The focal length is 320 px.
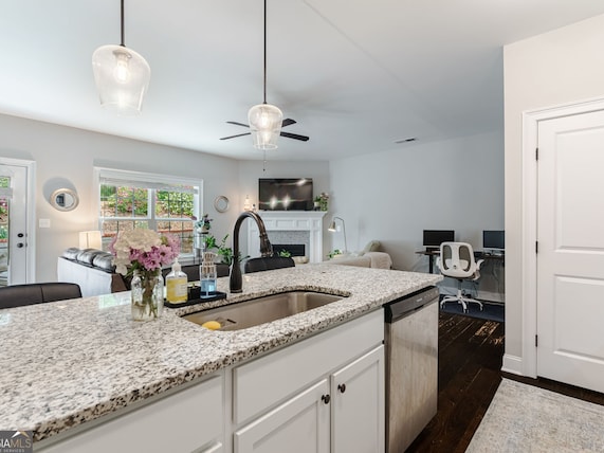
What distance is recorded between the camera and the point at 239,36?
2516 millimetres

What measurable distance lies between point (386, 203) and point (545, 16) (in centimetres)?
425

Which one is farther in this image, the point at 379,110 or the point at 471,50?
the point at 379,110

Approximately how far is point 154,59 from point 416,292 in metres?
2.92

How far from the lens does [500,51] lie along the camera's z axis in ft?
8.88

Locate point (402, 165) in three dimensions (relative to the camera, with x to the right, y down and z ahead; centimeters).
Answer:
(194, -118, 613)

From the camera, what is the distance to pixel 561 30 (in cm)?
238

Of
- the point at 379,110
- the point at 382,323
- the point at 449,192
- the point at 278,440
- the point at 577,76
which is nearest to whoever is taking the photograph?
the point at 278,440

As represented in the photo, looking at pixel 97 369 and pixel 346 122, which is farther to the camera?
pixel 346 122

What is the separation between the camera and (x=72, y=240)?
4920 mm

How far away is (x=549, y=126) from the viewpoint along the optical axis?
241 cm

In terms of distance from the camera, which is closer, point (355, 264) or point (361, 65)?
point (361, 65)

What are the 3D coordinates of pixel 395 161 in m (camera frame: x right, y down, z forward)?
(1.83, -1.28, 6.24)

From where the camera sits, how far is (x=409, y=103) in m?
3.89

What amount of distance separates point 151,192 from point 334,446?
584 centimetres

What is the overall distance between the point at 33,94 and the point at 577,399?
583 centimetres

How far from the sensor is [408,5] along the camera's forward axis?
217 centimetres

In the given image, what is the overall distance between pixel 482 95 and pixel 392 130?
4.95 ft

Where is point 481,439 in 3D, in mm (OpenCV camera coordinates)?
(1026, 1216, 1806)

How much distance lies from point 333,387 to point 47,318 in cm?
107

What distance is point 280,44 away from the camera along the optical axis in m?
2.63

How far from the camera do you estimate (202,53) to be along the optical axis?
276 centimetres

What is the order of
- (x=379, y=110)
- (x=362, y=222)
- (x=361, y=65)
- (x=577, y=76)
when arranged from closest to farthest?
(x=577, y=76)
(x=361, y=65)
(x=379, y=110)
(x=362, y=222)
